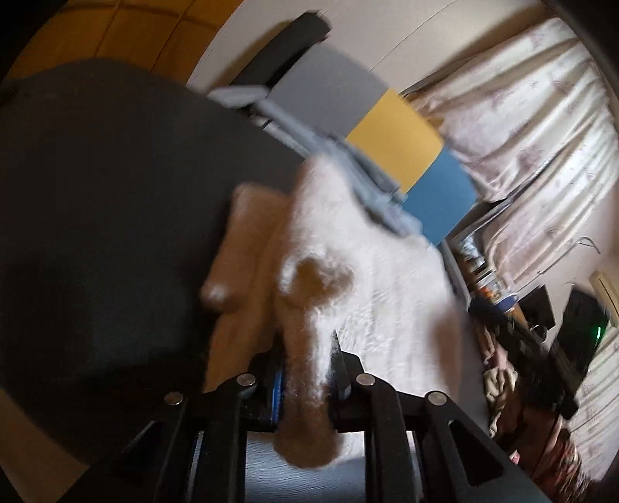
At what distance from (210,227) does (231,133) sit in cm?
24.1

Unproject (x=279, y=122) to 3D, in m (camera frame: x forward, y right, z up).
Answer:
(0.710, -0.087, 0.505)

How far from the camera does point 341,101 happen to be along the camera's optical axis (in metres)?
0.796

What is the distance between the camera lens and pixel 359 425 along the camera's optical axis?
6.7cm

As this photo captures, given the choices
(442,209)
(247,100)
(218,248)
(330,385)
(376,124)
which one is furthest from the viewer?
(442,209)

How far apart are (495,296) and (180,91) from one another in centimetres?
202.3

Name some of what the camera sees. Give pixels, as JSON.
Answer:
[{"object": "dark table", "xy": [97, 194]}]

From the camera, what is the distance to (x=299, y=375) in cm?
8.6

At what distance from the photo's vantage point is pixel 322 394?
80mm

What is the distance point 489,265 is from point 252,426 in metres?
1.785

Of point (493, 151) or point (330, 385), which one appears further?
point (493, 151)

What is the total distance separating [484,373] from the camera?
476 millimetres

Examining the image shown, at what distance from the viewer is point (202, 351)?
14.4cm

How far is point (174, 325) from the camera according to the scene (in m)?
0.141

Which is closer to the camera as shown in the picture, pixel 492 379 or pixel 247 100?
pixel 492 379

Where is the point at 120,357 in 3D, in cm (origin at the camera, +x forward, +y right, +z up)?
(10.5, -11.2, -5.4)

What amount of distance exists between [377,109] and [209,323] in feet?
3.391

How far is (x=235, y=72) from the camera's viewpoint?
0.917 meters
